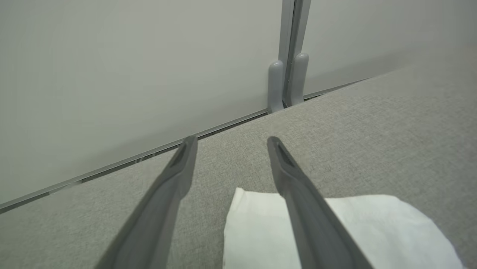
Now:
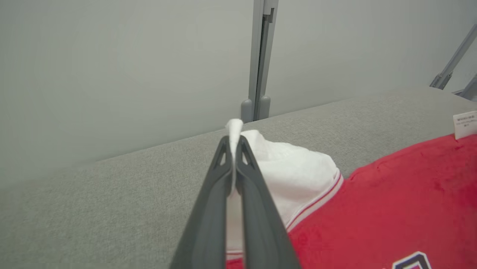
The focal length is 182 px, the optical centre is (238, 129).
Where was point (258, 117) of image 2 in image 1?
[291, 83]
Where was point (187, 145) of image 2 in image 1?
[197, 162]
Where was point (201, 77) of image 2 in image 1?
[212, 35]
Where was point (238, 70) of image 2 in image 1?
[265, 18]
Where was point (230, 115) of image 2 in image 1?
[255, 84]
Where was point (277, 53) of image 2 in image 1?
out of view
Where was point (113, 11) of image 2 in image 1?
out of view
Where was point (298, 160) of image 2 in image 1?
moved
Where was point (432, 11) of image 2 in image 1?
out of view
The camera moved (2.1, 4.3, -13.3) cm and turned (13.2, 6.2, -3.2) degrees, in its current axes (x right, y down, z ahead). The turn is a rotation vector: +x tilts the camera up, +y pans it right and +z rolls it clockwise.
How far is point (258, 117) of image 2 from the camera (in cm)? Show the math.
Same point in image 1: (291, 83)
Lens distortion: small
Without the rotation = (291, 83) rotated by (-13.2, -6.2, 3.2) degrees = (270, 129)
Disparity in x = 270 - 258 = 12 px
Pixels from centre = 270 - 238 = 32 px
Depth = (focal length × move right - pixels from centre × move ahead) / disparity = (182 × 2.1 - 32 × (-13.3)) / 12 = (382.2 - (-425.6)) / 12 = 807.8 / 12 = 67.3 cm
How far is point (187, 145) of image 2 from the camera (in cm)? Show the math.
Same point in image 1: (197, 162)
Lens distortion: small
Without the rotation = (197, 162) rotated by (-13.2, -6.2, 3.2) degrees = (169, 207)
Disparity in y = 207 - 145 = 62 px
Pixels from centre = 207 - 129 = 78 px
Depth = (focal length × move down - pixels from centre × move ahead) / disparity = (182 × 4.3 - 78 × (-13.3)) / 62 = (782.6 - (-1037.4)) / 62 = 1820 / 62 = 29.4 cm
